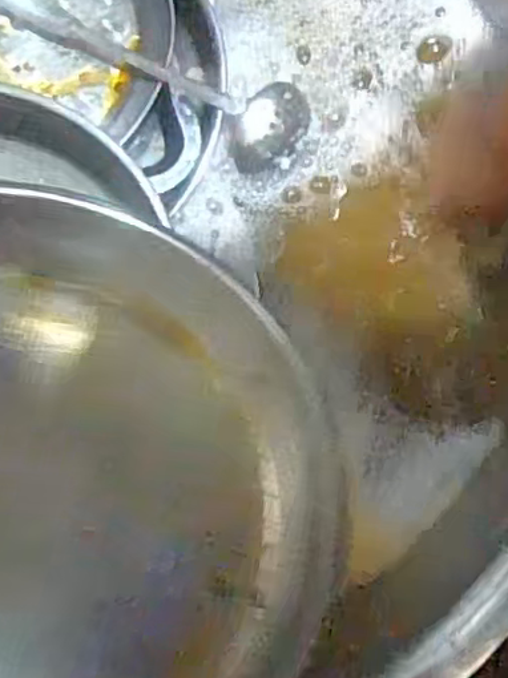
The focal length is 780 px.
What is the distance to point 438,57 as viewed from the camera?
20.52 inches

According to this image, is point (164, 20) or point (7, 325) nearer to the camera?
point (7, 325)

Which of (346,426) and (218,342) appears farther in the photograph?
(346,426)

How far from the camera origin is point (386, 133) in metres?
0.516

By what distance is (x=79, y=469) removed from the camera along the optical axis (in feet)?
1.223

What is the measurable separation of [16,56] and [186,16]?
0.397ft

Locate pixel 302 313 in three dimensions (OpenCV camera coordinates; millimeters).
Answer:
(33, -18, 517)

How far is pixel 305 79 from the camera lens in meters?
0.535

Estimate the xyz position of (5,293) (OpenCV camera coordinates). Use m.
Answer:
(-0.122, -0.024, 0.404)

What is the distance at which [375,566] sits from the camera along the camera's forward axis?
1.510ft

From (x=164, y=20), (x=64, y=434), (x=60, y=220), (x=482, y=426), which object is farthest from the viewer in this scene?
(x=164, y=20)

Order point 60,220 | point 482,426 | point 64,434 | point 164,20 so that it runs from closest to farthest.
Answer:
1. point 64,434
2. point 60,220
3. point 482,426
4. point 164,20

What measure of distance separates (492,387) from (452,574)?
0.115 m

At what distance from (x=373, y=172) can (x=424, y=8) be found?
13.3 cm

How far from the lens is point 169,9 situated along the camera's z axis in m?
0.536

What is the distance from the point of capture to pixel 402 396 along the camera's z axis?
1.644 feet

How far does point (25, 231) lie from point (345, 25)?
0.919 ft

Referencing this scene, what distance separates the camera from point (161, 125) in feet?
1.788

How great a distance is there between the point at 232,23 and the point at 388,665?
41.9cm

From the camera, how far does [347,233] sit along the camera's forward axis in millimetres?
517

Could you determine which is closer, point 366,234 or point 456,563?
point 456,563

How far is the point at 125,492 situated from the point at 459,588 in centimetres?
20.1

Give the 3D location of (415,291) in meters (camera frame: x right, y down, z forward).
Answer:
(0.108, -0.031, 0.511)
